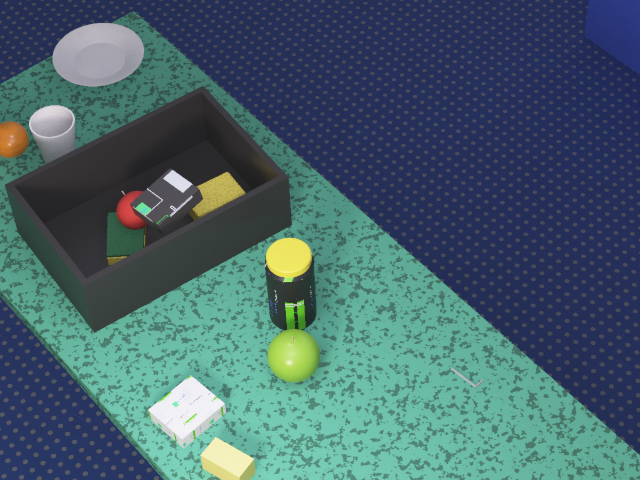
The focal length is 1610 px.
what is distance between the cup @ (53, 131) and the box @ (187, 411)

~0.64 metres

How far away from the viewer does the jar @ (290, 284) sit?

~2.44 metres

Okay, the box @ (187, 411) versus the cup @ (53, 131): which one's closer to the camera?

the box

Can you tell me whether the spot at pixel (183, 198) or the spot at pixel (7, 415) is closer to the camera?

the spot at pixel (183, 198)

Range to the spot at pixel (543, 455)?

~2.38 metres

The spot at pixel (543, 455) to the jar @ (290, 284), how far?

~0.46 metres

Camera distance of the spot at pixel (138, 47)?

~2.95 metres

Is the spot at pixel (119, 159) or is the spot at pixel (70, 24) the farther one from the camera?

the spot at pixel (70, 24)

